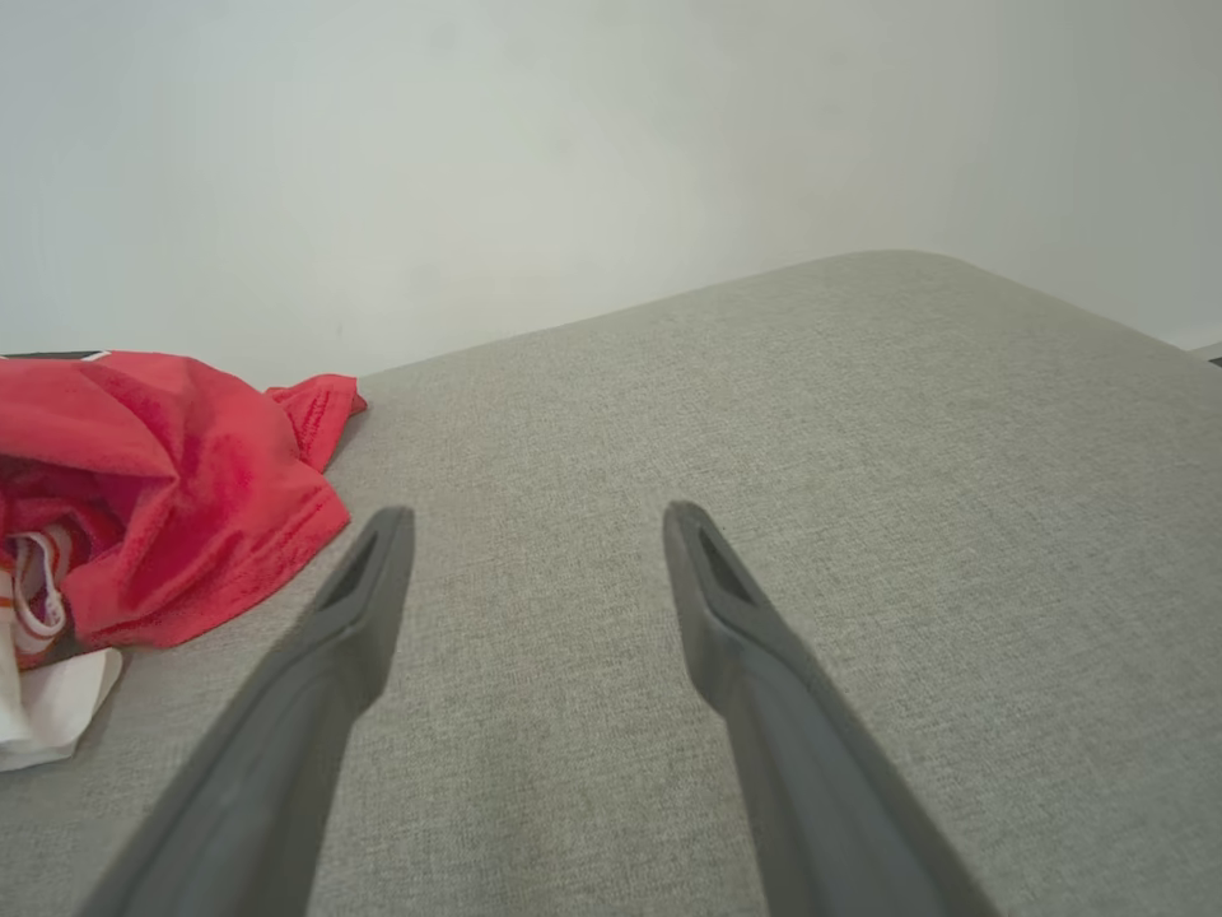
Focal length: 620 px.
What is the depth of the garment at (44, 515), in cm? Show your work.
True size ≈ 13.1 cm
Edge pixels: (6, 357), (93, 719)
Apparent size = √((93 - 6)² + (719 - 357)²) = 372 px
Depth = focal length · true size / apparent size = 620 · 13.1 / 372 = 21.8 cm
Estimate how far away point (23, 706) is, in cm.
21.1
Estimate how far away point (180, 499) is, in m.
0.221
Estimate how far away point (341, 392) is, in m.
0.343
